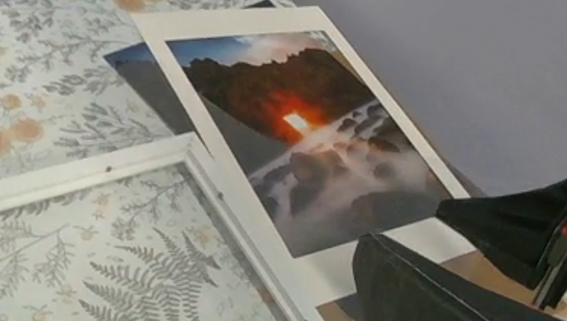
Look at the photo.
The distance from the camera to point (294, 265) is 0.628 m.
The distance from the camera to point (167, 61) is 0.735 m.
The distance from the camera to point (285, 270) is 0.594 m.
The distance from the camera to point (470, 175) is 0.907 m.
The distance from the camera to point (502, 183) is 0.883 m.
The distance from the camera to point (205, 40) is 0.790 m.
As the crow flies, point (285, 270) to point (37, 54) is 0.338 m.
